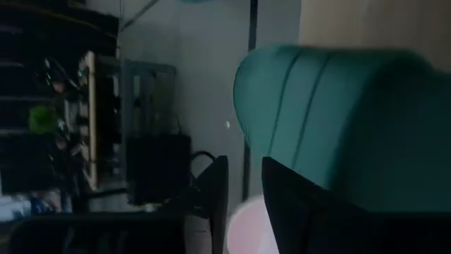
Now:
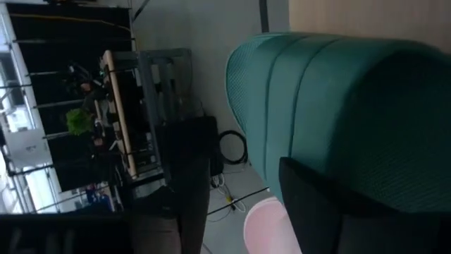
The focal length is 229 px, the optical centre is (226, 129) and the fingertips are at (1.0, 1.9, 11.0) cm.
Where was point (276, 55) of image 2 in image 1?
[292, 61]
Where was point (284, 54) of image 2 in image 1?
[299, 61]
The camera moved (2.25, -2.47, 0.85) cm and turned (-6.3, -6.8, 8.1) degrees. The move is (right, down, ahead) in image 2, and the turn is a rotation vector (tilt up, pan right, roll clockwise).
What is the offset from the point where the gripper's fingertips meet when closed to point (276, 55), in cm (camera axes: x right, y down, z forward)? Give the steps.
In image 1: (292, 61)
Lens distortion: small
With the camera's turn undone = (292, 61) rotated by (6.3, 6.8, -8.1) degrees = (313, 18)
Parallax in x = 313 - 276 = 37 px
Pixels from centre = 313 - 226 = 87 px
Depth = (focal length * move right - pixels from centre * move ahead) / parallax = (229 * 2.25 - 87 * 0.85) / 37 = (515.25 - 73.95) / 37 = 441.3 / 37 = 11.9 cm
Right of the camera = (x - centre x) * depth / focal length = (276 - 226) * 11.9 / 229 = 2.6 cm
Down from the camera = (y - centre y) * depth / focal length = (55 - 129) * 11.9 / 229 = -3.8 cm
Offset = (right, down, depth) - fingertips = (2.6, -3.8, 11.9) - (1.0, 1.9, 11.0) = (1.6, -5.7, 0.9) cm
If I closed now, would that point be between the fingertips? no
